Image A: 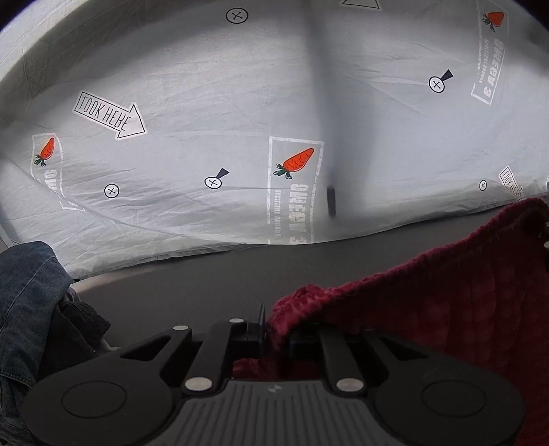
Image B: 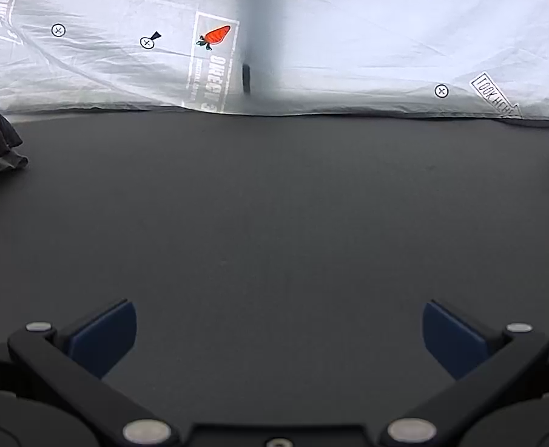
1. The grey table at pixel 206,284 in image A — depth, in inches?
About 17.7 in.
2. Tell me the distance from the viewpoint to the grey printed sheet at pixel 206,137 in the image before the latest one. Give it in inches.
About 14.0 in.
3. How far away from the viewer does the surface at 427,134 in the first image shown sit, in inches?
About 13.7 in.
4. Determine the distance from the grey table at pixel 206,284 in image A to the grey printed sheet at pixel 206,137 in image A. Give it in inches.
About 10.1 in.
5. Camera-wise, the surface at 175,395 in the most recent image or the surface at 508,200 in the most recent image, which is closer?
The surface at 175,395 in the most recent image.
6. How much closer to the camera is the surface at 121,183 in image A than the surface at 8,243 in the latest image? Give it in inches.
7.3 in.
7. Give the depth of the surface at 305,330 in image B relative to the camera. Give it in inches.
About 18.6 in.
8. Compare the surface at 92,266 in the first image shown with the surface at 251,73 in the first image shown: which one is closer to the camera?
The surface at 251,73 in the first image shown.
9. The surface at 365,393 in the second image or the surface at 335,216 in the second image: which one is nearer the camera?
The surface at 365,393 in the second image.
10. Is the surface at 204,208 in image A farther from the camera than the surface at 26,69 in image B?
Nope.
